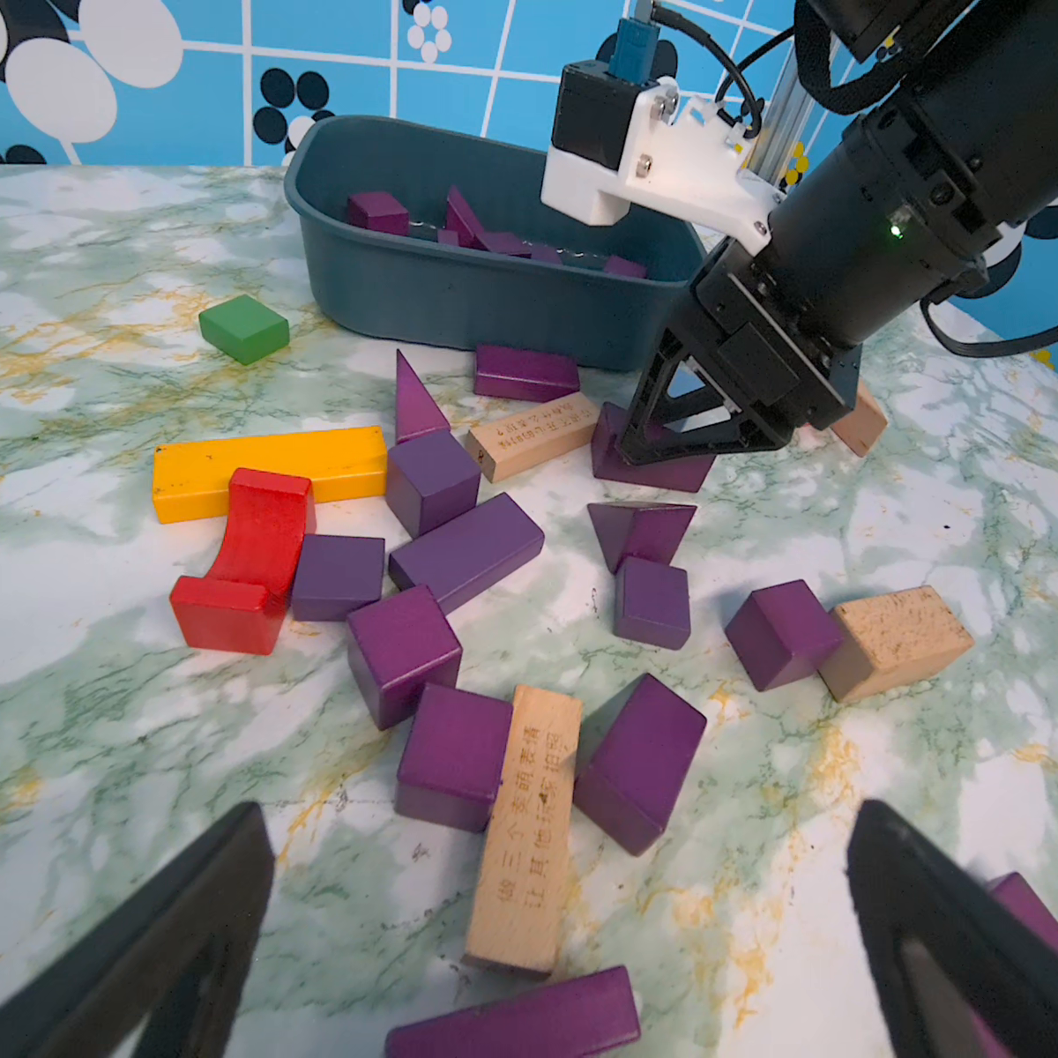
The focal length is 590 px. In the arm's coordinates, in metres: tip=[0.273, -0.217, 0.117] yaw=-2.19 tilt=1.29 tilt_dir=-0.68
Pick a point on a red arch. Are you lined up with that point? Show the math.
Red arch: pixel (260, 548)
Where the gripper would land if lowered straight down: (469, 967)
Gap right in the image: about -0.092 m
Gap up in the image: about 0.115 m
Image right, in the arm's axes = (cos(yaw), sin(yaw)) = (cos(-2.19), sin(-2.19)) = (-0.580, -0.814)
Image up, in the arm's axes = (-sin(yaw), cos(yaw)) = (0.814, -0.580)
Move = gap right * image right + gap up * image up = -0.092 * (-0.580, -0.814) + 0.115 * (0.814, -0.580) = (0.147, 0.008) m
Target = tip + move = (0.273, -0.217) + (0.147, 0.008) = (0.420, -0.209) m
Distance to move = sqrt(0.147^2 + 0.008^2) = 0.147 m
Lined up (within 0.02 m)? 0.147 >= 0.02, so no
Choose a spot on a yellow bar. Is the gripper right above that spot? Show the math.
Yellow bar: pixel (267, 458)
Where the gripper would land if lowered straight down: (469, 967)
Gap right in the image: about -0.104 m
Gap up in the image: about 0.161 m
Image right, in the arm's axes = (cos(yaw), sin(yaw)) = (cos(-2.19), sin(-2.19)) = (-0.580, -0.814)
Image up, in the arm's axes = (-sin(yaw), cos(yaw)) = (0.814, -0.580)
Move = gap right * image right + gap up * image up = -0.104 * (-0.580, -0.814) + 0.161 * (0.814, -0.580) = (0.191, -0.009) m
Target = tip + move = (0.273, -0.217) + (0.191, -0.009) = (0.464, -0.226) m
Distance to move = sqrt(0.191^2 + (-0.009)^2) = 0.191 m
Lined up (within 0.02 m)? 0.191 >= 0.02, so no
